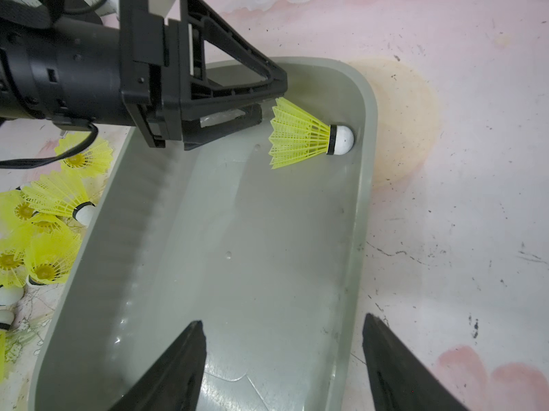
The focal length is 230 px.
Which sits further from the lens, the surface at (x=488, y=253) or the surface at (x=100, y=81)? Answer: the surface at (x=488, y=253)
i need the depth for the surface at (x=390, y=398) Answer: ~7.6 centimeters
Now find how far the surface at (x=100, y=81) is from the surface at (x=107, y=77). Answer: ~0.4 centimeters
